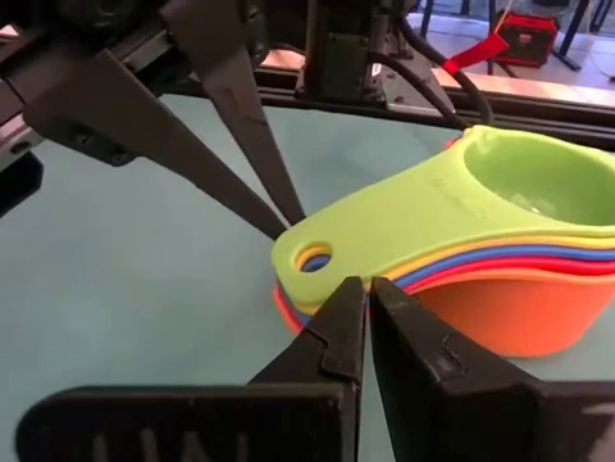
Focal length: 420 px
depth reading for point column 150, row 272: 18.1 centimetres.
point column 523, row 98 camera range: 33.7 centimetres.
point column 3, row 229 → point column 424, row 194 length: 18.7 centimetres.
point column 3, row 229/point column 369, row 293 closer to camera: Point column 369, row 293.
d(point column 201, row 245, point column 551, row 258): 14.3 centimetres.
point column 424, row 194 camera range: 12.8 centimetres.
